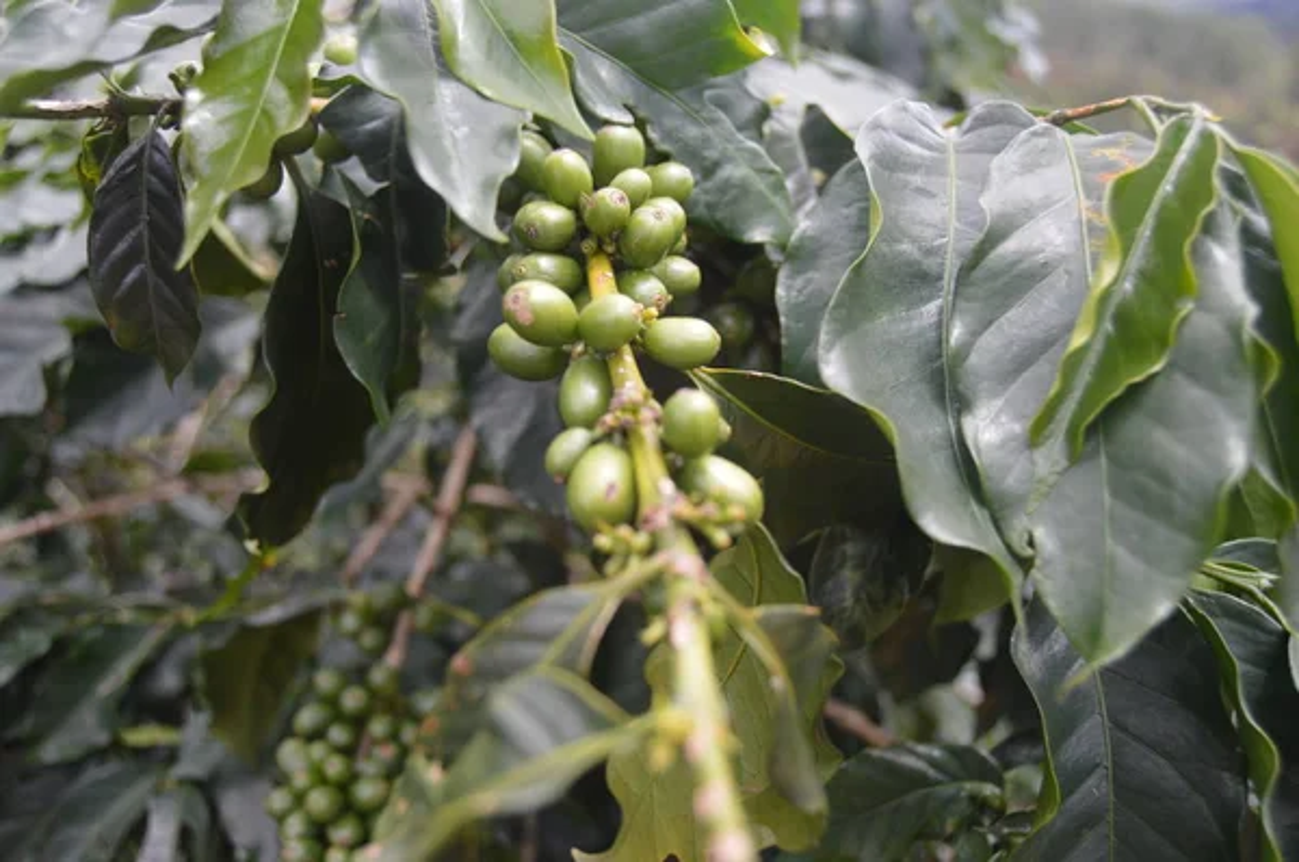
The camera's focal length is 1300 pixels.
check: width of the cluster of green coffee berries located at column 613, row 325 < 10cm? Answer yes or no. yes
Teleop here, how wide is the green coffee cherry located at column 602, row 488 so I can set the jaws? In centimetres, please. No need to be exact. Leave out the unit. 1
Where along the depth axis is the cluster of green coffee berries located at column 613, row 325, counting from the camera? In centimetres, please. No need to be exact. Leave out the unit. 24
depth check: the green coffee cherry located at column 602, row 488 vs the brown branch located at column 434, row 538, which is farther brown branch
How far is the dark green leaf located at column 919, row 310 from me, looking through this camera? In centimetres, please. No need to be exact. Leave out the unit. 26
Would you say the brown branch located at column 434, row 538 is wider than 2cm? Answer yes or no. no
